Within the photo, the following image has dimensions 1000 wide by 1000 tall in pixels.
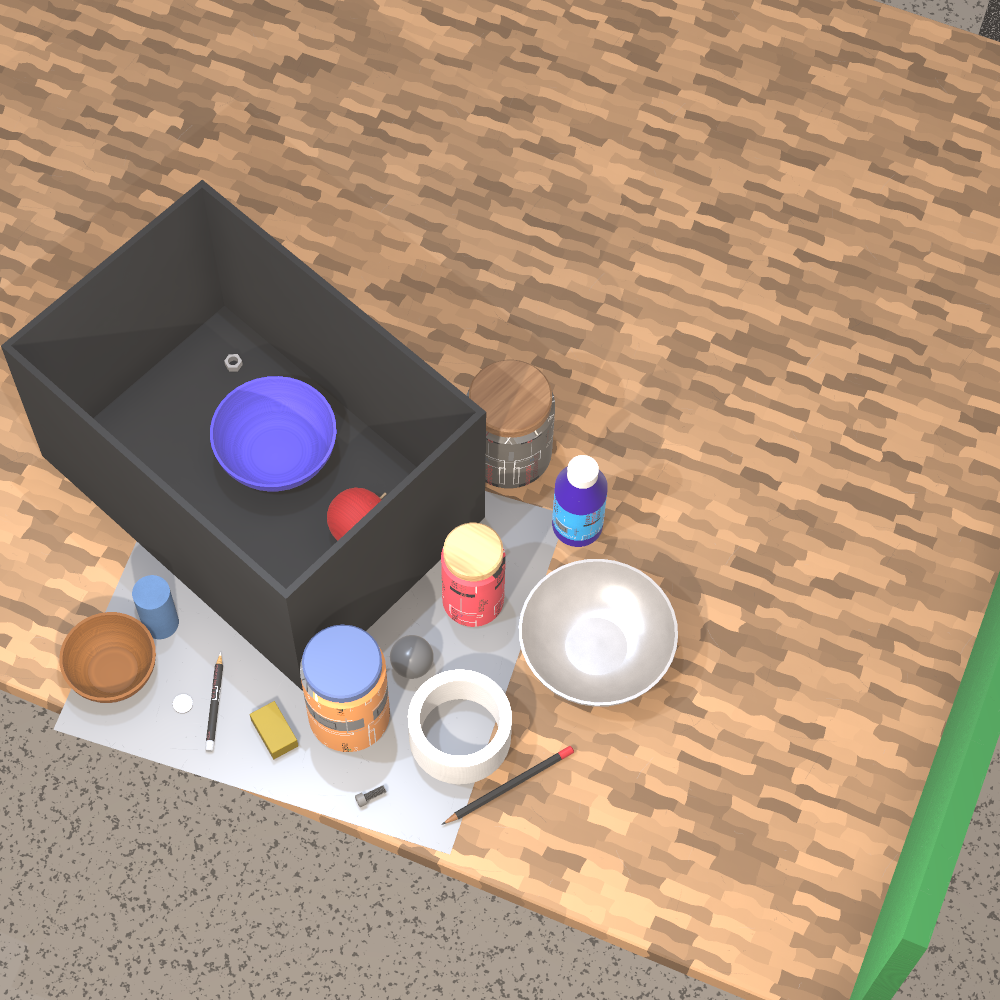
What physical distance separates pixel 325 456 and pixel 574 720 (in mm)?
364

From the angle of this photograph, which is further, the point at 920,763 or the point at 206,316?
the point at 206,316

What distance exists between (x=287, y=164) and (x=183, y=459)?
0.383 m

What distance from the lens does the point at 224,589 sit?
2.049 metres

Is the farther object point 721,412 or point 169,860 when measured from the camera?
point 169,860

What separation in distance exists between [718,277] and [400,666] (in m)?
0.575

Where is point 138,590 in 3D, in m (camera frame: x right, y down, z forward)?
(-0.347, 0.087, 2.073)

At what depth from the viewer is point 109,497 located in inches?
83.85

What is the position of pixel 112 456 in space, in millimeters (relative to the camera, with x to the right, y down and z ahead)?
(-360, -40, 2007)

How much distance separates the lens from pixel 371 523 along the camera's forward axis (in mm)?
1953

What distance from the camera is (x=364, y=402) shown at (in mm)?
2195

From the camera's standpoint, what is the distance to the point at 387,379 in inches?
82.80

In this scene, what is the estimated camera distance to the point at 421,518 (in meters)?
2.048

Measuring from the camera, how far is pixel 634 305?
2311 millimetres

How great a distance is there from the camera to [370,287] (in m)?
2.317

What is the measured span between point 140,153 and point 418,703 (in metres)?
0.744

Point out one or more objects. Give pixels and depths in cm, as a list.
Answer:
- block (274, 730): 206.7 cm
- ball (411, 656): 207.9 cm

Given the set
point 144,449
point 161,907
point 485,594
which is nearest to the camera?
point 485,594
